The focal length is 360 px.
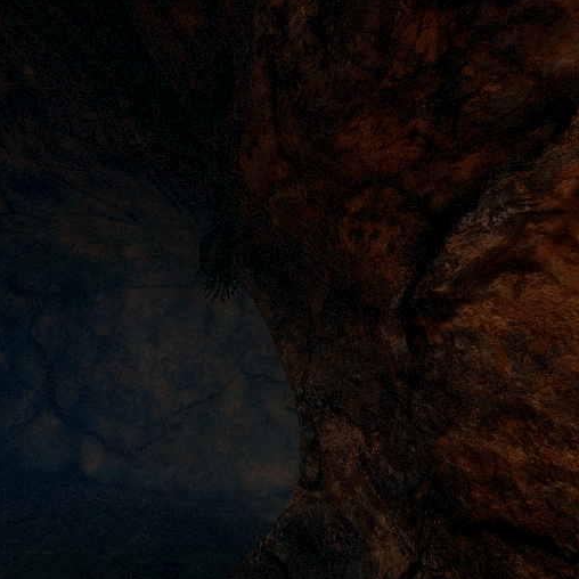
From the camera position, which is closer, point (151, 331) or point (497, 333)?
point (497, 333)

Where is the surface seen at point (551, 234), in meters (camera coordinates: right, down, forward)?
(0.75, -0.16, 1.05)

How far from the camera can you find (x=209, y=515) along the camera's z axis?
608cm

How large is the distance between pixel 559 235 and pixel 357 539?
258cm

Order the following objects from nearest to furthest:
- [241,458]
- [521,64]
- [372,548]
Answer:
[521,64]
[372,548]
[241,458]

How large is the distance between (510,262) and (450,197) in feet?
1.52

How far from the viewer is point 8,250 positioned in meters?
5.88

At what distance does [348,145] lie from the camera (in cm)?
158

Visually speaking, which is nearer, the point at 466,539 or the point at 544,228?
the point at 544,228

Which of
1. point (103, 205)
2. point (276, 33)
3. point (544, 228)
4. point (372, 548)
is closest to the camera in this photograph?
point (544, 228)

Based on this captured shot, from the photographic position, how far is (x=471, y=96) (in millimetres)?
1299

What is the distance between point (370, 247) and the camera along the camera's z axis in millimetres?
1724

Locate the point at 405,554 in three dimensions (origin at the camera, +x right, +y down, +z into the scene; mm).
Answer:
(671, 1533, 2159)

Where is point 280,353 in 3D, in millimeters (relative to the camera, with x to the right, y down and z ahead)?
(-89, 668, 3835)

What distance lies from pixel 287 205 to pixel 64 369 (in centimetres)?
765

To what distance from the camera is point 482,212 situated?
1318mm

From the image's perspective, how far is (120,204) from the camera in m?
5.73

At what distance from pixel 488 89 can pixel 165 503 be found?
7459 millimetres

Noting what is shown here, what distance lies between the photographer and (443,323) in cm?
130

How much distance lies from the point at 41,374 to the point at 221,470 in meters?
4.24

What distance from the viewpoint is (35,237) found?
594cm

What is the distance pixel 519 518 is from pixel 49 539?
5.65 meters

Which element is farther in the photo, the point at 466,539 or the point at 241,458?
the point at 241,458
